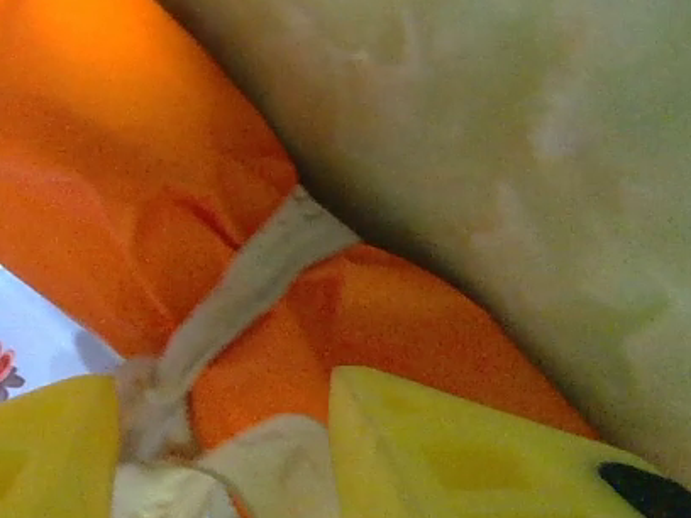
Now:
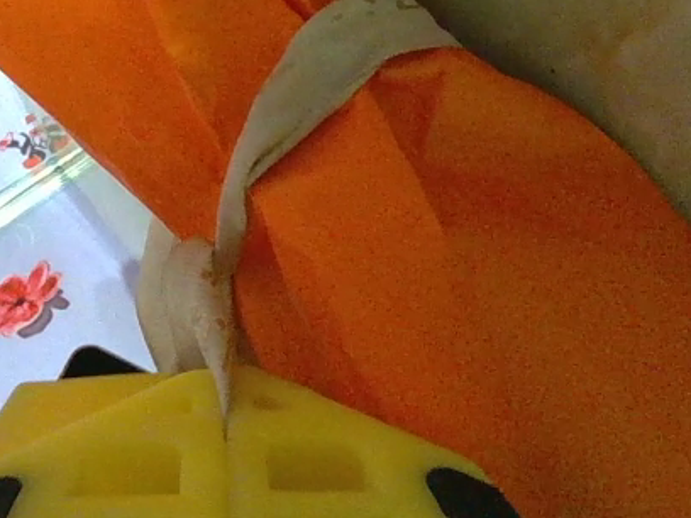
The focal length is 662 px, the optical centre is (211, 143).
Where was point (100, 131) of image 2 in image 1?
[87, 316]
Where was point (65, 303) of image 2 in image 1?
[20, 381]
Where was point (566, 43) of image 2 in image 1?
[437, 230]
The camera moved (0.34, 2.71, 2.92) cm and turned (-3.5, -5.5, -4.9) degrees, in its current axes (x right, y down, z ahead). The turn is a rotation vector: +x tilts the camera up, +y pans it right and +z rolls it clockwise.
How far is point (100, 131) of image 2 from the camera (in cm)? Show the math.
Match in image 1: (87, 316)
Lens distortion: small
With the camera's turn undone = (87, 316) rotated by (3.5, 5.5, 4.9) degrees = (141, 263)
Disparity in y = 263 − 131 = 132 px
Pixels from centre = 263 − 143 = 120 px
Depth = (focal length × move down − pixels from centre × move ahead) / disparity = (662 × 2.71 − 120 × 2.92) / 132 = (1794.02 − 350.4) / 132 = 1443.62 / 132 = 10.9 cm
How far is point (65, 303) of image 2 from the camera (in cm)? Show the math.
Match in image 1: (20, 381)
Lens distortion: small
With the camera's turn undone = (20, 381) rotated by (3.5, 5.5, 4.9) degrees = (73, 318)
Disparity in y = 318 − 303 = 15 px
Pixels from centre = 318 − 143 = 175 px
Depth = (focal length × move down − pixels from centre × move ahead) / disparity = (662 × 2.71 − 175 × 2.92) / 15 = (1794.02 − 511) / 15 = 1283.02 / 15 = 85.5 cm
